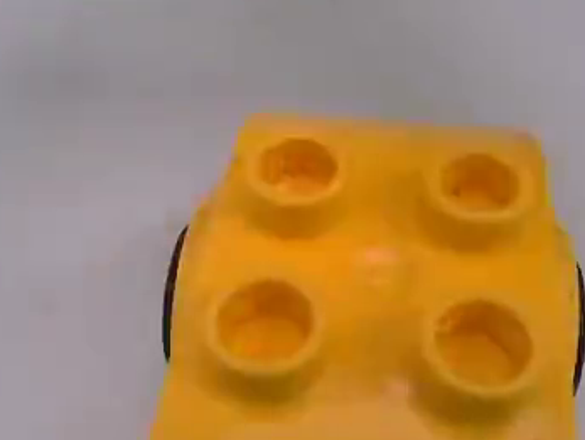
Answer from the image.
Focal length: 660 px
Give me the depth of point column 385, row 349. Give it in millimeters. 58 millimeters
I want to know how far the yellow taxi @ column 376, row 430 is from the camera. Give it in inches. 2.2 inches
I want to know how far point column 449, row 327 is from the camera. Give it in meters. 0.059 meters
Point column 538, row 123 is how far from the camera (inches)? 5.9 inches
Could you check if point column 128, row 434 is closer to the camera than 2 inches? no
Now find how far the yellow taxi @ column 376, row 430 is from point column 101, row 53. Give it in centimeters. 14.3 centimeters
